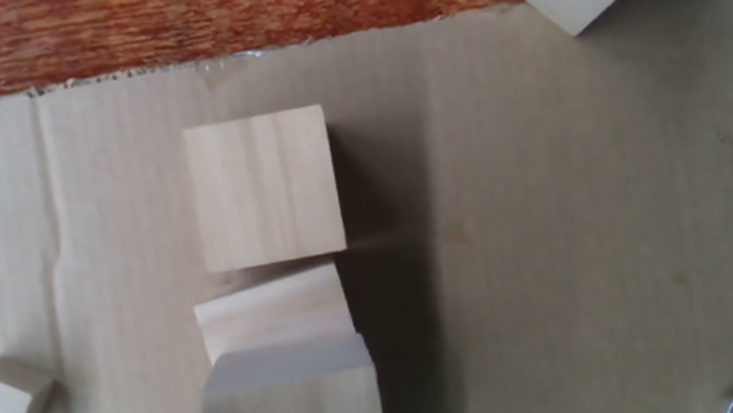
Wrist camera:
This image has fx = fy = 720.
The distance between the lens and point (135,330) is 34.5 cm.
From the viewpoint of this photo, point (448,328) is 35.6 cm away.
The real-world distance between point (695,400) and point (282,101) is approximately 24.9 cm.
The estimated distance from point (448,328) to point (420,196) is 6.7 cm.
